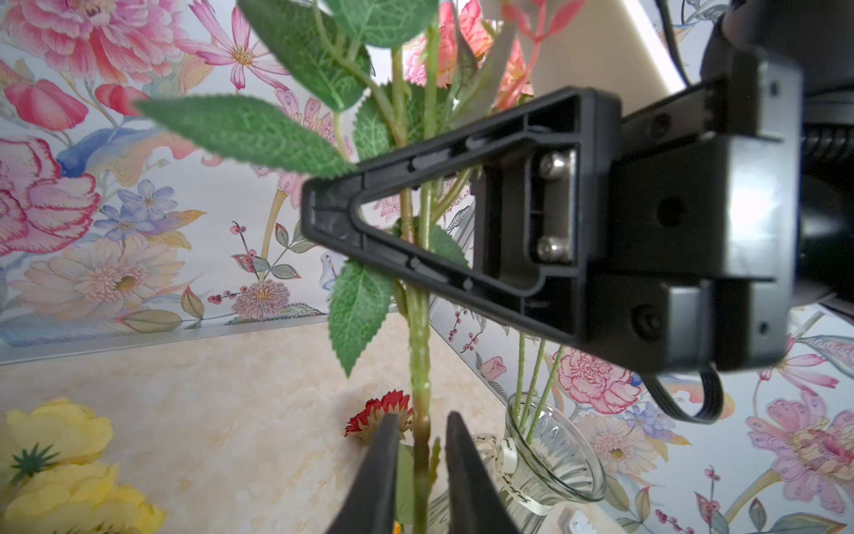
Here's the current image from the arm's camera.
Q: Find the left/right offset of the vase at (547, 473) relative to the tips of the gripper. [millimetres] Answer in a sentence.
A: The TCP must translate sideways to align with the vase at (547, 473), by 97 mm right.
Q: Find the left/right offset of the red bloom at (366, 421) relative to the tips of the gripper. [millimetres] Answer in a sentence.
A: The TCP must translate sideways to align with the red bloom at (366, 421), by 74 mm left.
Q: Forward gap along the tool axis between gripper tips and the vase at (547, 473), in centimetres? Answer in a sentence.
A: Along where the gripper points, the separation between its tips and the vase at (547, 473) is 7.5 cm.
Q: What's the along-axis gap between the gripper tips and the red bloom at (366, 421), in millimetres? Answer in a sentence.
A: Looking down the gripper's axis, the fingertips are behind the red bloom at (366, 421) by 198 mm.
